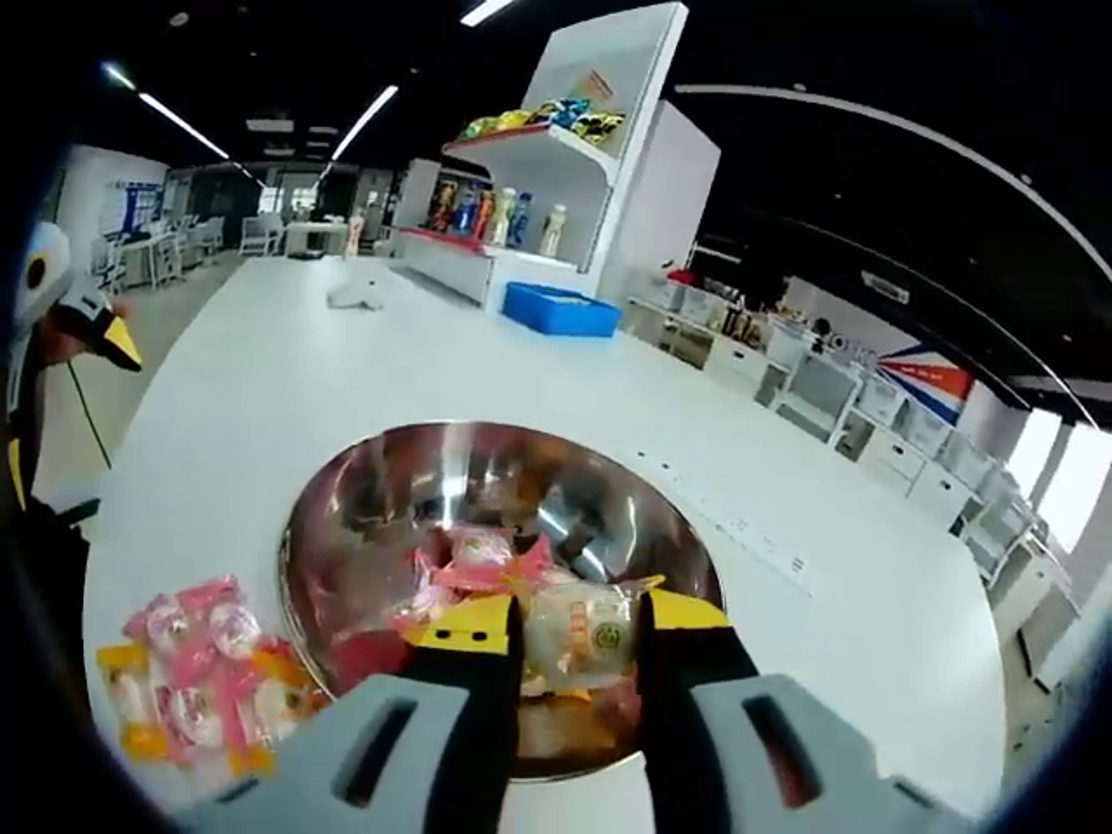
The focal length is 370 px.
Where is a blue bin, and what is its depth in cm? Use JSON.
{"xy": [534, 304], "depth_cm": 84.2}
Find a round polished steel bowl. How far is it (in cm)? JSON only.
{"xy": [407, 485], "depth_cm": 18.7}
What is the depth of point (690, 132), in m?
2.379
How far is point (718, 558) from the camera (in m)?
0.302
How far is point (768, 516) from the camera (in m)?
0.388
